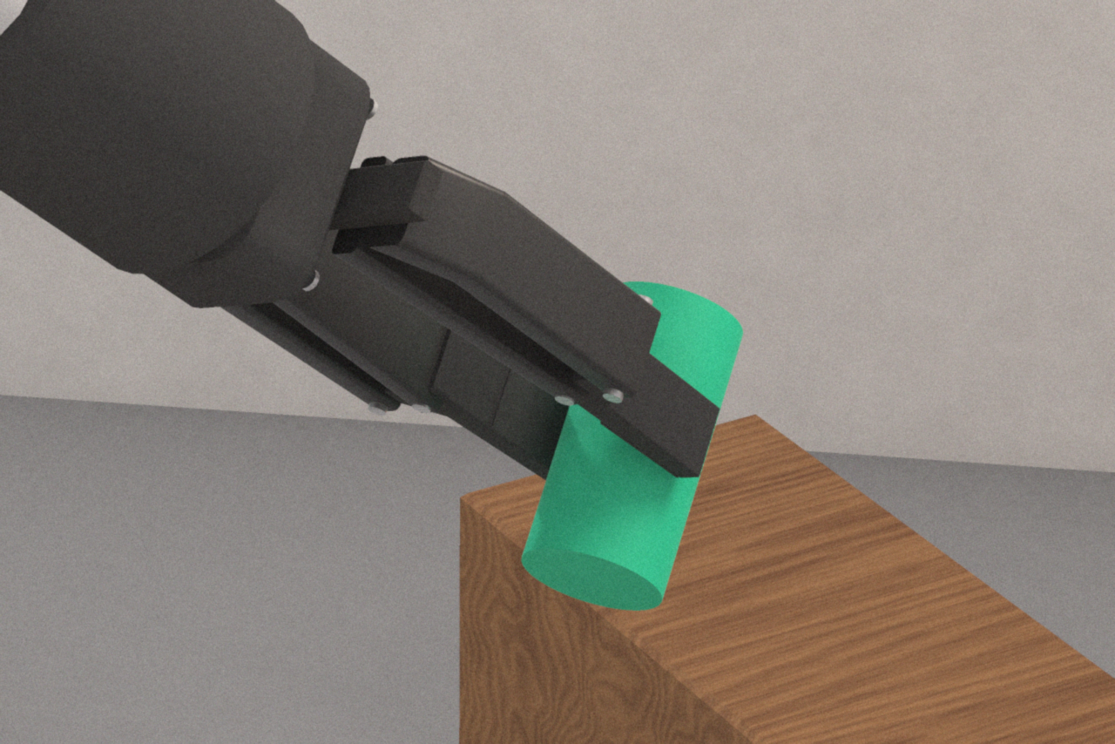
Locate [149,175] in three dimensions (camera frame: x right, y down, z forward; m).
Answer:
(-0.085, -0.041, 0.961)

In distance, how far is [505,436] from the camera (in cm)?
109.1

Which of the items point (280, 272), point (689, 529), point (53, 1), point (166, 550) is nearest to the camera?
point (53, 1)

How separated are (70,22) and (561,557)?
0.208 meters

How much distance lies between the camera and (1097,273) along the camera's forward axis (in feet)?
10.654

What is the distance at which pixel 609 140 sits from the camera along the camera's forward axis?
3249 millimetres

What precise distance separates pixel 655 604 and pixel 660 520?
23 millimetres

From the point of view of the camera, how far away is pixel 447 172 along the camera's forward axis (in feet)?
3.288

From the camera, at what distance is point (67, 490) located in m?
3.275

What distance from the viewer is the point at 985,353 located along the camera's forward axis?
10.784 ft

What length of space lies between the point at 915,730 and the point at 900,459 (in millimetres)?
801

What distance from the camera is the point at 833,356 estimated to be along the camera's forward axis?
10.838 ft

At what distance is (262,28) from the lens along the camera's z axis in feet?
3.199

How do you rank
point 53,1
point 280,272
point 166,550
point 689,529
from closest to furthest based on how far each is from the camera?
point 53,1, point 280,272, point 689,529, point 166,550

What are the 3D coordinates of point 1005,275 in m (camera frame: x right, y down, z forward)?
(0.318, -0.068, 3.257)

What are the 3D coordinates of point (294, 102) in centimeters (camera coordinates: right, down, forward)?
(-5.6, -5.7, 97.7)

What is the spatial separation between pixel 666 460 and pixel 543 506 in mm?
33

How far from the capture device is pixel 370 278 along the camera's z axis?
106.1 cm

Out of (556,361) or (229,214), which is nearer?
(229,214)

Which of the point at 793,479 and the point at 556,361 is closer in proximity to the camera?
the point at 556,361

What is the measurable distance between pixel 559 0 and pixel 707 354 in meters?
2.128

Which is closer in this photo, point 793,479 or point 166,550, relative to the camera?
point 793,479

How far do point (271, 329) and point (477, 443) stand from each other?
2281 mm
